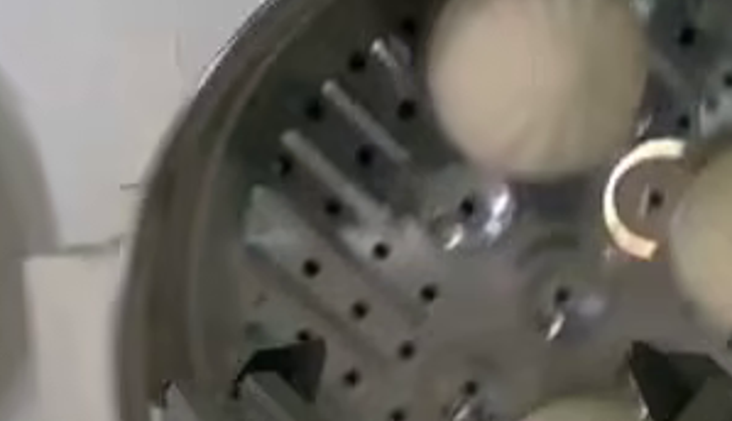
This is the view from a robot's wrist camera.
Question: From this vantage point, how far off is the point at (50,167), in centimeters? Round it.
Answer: Maybe 45 centimeters.

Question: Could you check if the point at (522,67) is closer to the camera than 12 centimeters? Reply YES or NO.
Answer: NO

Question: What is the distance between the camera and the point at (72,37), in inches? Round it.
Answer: Around 17 inches.

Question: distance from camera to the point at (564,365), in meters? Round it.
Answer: The camera is 0.32 meters from the point at (564,365).

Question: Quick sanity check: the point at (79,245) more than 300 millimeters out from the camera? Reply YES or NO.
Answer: YES

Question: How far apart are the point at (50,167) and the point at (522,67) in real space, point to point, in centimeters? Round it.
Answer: roughly 29 centimeters

